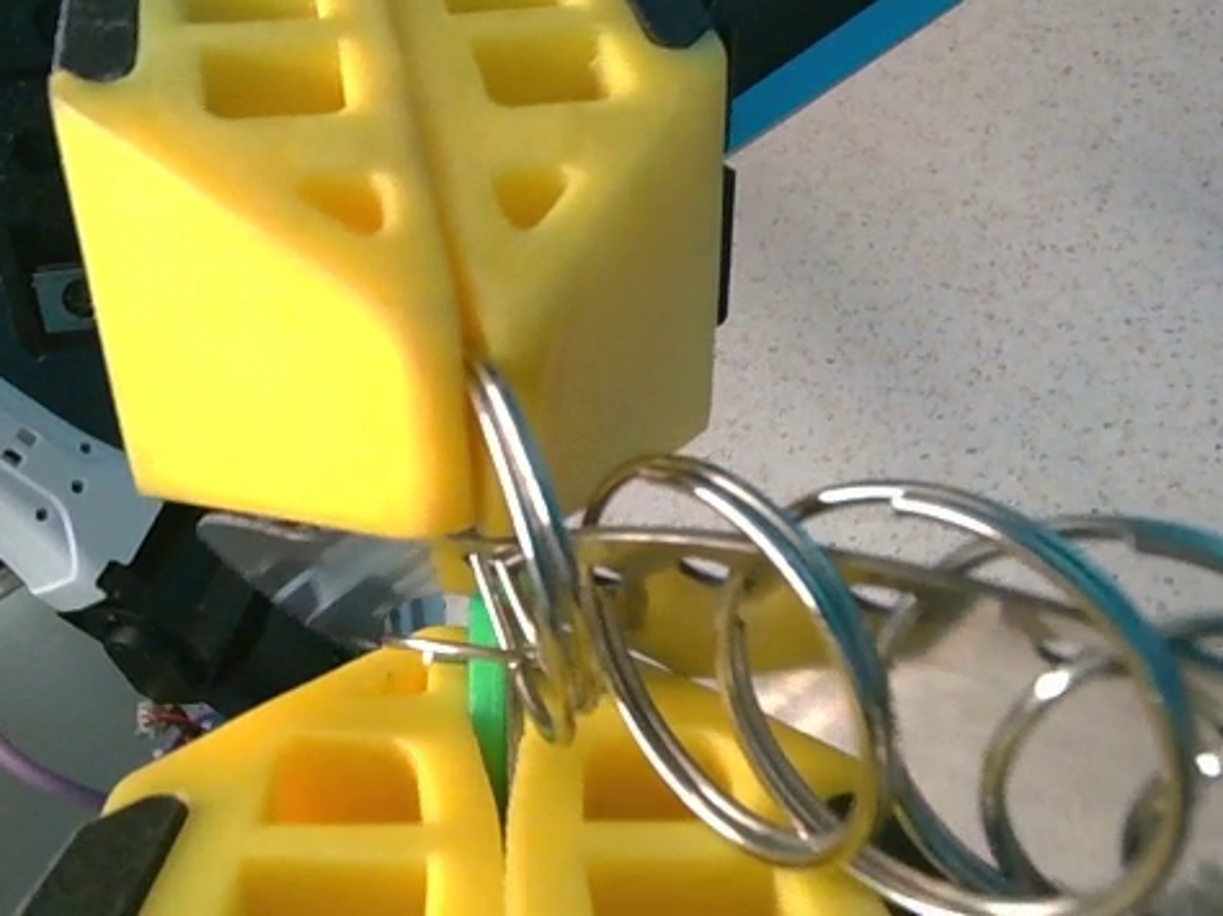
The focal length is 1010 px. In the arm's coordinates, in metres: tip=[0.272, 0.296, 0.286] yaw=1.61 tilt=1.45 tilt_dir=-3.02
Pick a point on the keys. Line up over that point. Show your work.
Keys: pixel (486, 674)
Going straight down, the gripper lands at: (503, 684)
Error right in the picture ≈ 0.007 m
Error up in the picture ≈ -0.009 m
Picture right, in the arm's axes = (cos(yaw), sin(yaw)) = (cos(1.61), sin(1.61)) = (-0.039, 0.999)
Picture up, in the arm's axes = (-sin(yaw), cos(yaw)) = (-0.999, -0.039)
Move = error right × picture right + error up × picture up = 0.007 × (-0.039, 0.999) + (-0.009) × (-0.999, -0.039) = (0.009, 0.007) m
Target = tip + move = (0.272, 0.296) + (0.009, 0.007) = (0.281, 0.303) m
Length of the move = √(0.009² + 0.007²) = 0.011 m
Lined up to begin with (within 0.02 m)? 0.011 < 0.02, so yes
